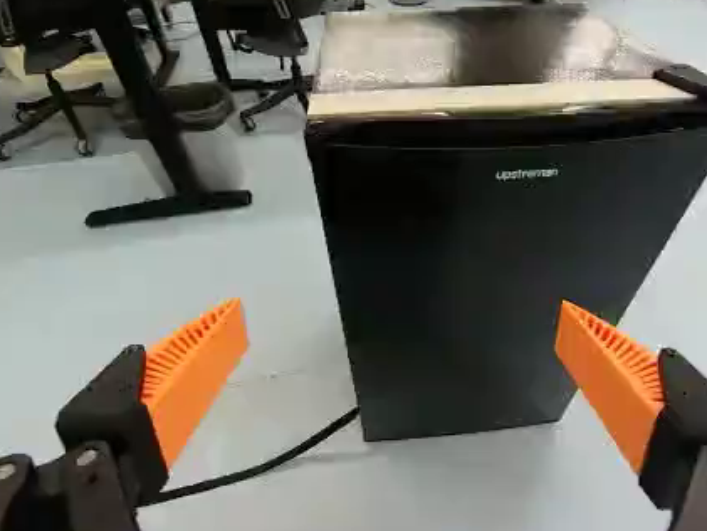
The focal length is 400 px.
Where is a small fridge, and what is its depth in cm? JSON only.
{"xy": [509, 168], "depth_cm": 43.7}
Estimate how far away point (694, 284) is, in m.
1.238
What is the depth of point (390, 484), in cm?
84.7
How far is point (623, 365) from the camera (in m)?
0.135
